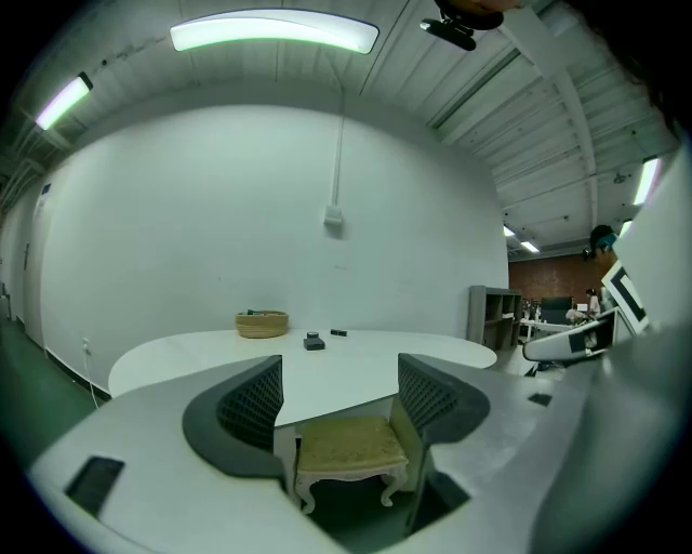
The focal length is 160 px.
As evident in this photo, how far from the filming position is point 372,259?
0.901m

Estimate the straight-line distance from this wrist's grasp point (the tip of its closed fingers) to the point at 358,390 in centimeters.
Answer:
27.5

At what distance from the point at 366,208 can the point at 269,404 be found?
0.976 metres

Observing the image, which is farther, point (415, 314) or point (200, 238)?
point (415, 314)

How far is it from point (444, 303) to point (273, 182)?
1333 mm

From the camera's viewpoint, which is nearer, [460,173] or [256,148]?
[256,148]

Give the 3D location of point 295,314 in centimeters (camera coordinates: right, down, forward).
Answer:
(-24.5, 18.5, 76.8)

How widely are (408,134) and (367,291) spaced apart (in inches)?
54.21

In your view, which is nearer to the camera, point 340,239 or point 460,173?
point 340,239

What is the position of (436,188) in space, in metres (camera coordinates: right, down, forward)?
(0.715, -0.695, 1.108)

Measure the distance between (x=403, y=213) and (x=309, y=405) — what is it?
1074mm

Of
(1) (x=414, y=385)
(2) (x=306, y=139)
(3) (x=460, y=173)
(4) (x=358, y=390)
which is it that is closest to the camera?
(1) (x=414, y=385)

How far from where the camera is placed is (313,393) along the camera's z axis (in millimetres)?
288

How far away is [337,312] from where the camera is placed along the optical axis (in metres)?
0.828

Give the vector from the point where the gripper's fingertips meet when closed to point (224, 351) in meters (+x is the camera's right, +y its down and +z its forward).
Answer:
(-0.389, 0.181, 0.307)

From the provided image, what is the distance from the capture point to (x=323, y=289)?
0.815m

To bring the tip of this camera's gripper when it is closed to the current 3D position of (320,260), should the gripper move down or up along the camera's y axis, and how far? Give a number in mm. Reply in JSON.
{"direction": "up", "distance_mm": 136}

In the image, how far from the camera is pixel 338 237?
2.800ft

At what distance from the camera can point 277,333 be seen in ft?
2.055

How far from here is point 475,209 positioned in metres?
1.261

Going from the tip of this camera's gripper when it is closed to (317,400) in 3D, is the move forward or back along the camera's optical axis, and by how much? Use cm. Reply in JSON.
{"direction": "forward", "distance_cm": 15.5}

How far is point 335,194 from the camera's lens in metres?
0.863

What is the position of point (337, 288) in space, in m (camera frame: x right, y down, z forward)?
(-0.042, 0.061, 0.836)

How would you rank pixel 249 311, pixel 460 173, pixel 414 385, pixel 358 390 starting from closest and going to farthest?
pixel 414 385 < pixel 358 390 < pixel 249 311 < pixel 460 173

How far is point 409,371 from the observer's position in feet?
0.269

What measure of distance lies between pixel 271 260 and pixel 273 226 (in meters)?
0.171

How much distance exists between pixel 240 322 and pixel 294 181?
758 mm
